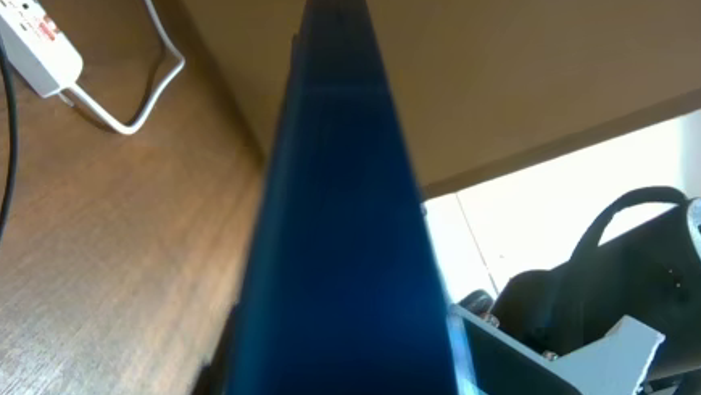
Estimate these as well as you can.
I need to know: is the spot at pixel (x=24, y=20) over 100 cm from the camera? (Y/N)
N
I need to know which is nearer the camera, the spot at pixel (x=490, y=149) or the spot at pixel (x=651, y=145).
The spot at pixel (x=490, y=149)
Between the spot at pixel (x=640, y=126) and the spot at pixel (x=619, y=239), which is at greater depth?
The spot at pixel (x=640, y=126)
What's the camera's distance to the spot at pixel (x=624, y=92) in cm?
83.1 cm
Estimate how far from the lens the spot at pixel (x=601, y=307) is. Answer in cm.
20.9 cm
